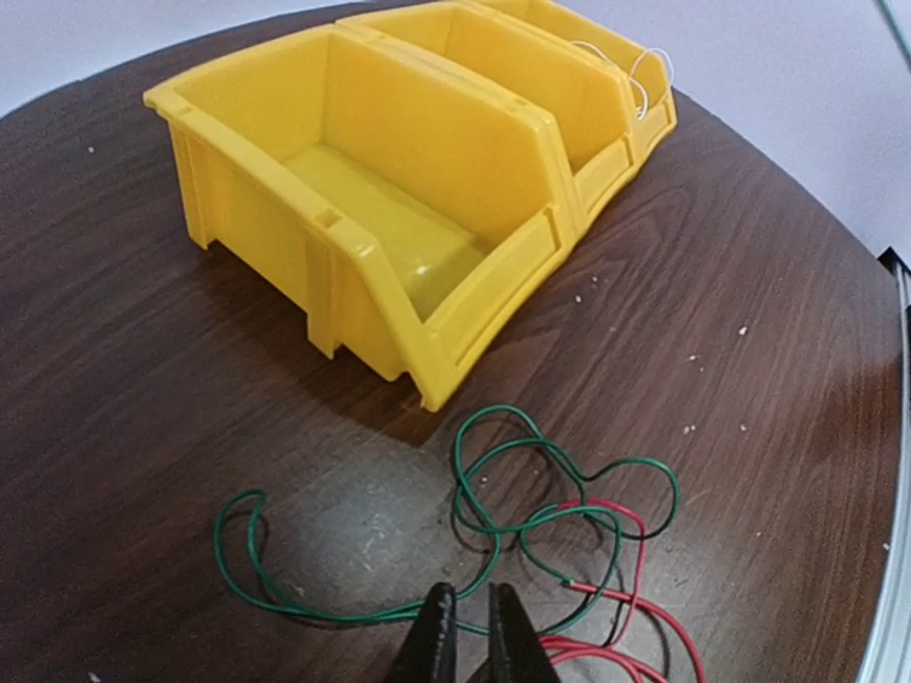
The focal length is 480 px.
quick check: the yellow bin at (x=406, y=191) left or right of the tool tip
left
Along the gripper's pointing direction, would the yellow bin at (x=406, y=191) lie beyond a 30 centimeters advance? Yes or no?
No
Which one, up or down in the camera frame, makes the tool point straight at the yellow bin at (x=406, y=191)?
up
